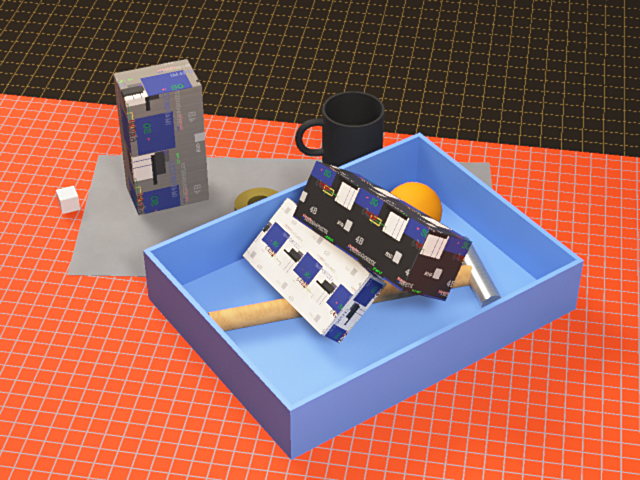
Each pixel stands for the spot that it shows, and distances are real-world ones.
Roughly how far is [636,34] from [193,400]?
2.530 metres

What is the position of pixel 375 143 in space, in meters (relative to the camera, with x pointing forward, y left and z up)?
(1.752, -0.071, 0.124)

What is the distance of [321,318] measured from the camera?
4.969ft

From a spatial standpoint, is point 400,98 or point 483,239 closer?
point 483,239

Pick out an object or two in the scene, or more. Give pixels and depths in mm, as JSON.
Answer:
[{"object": "box", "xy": [162, 136], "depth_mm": 1653}, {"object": "block", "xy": [68, 199], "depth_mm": 1708}]

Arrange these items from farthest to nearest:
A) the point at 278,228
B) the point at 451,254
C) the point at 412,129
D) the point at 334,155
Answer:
the point at 412,129 > the point at 334,155 > the point at 278,228 > the point at 451,254

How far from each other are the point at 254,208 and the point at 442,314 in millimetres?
255

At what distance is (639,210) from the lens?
1.726 metres

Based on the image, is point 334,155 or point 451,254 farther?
point 334,155

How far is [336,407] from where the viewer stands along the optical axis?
140.8 centimetres

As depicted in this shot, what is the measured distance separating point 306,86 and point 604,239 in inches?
74.48

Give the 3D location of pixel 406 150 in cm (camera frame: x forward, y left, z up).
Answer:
(171.9, -10.9, 11.3)

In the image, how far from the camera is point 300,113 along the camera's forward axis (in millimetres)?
3400

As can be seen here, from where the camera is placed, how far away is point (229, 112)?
11.166 ft

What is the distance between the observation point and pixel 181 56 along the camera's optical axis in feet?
11.809

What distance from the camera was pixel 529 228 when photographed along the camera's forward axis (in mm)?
1593

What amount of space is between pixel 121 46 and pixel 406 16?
2.575 ft

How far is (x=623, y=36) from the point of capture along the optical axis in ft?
12.063
